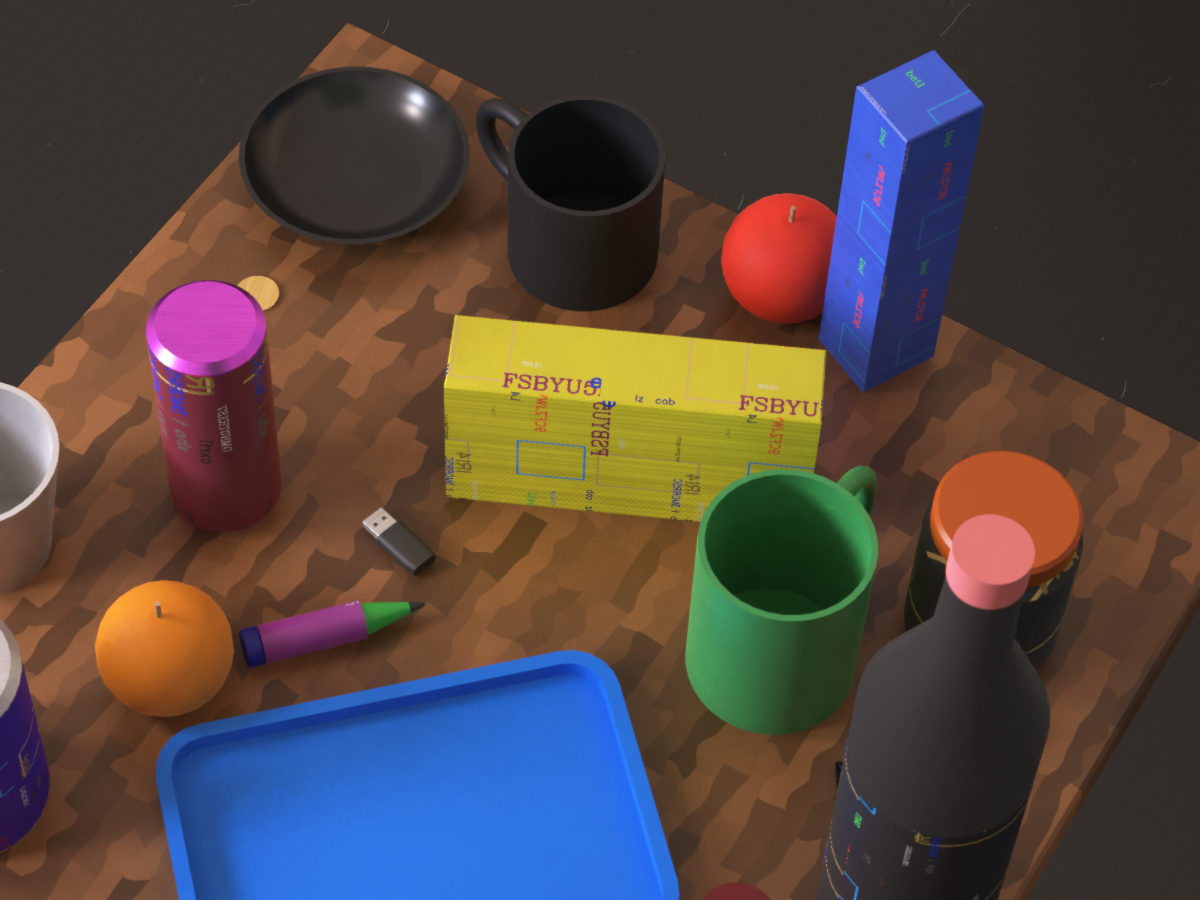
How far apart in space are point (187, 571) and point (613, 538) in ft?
0.661

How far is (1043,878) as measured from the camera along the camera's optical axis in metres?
2.104

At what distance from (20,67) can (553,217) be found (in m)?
1.116

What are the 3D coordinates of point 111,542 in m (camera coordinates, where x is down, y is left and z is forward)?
(0.044, 0.231, 1.455)

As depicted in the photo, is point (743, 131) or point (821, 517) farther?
point (743, 131)

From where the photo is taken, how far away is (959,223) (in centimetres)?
144.3

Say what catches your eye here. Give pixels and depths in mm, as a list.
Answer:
- mug (783, 570): 1433 mm

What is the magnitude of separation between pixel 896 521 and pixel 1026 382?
10.8 centimetres

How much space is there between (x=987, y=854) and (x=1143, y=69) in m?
1.405

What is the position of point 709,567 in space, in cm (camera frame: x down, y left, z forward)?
(5.1, -4.8, 133.9)

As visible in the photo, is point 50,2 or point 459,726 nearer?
point 459,726

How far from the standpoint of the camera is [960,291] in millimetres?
2389

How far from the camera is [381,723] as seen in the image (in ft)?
4.596

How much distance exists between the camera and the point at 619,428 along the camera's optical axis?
55.66 inches

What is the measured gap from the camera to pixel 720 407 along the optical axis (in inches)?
55.04

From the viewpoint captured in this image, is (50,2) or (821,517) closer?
(821,517)

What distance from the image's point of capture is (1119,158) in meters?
2.470

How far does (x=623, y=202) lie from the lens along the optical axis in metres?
1.576
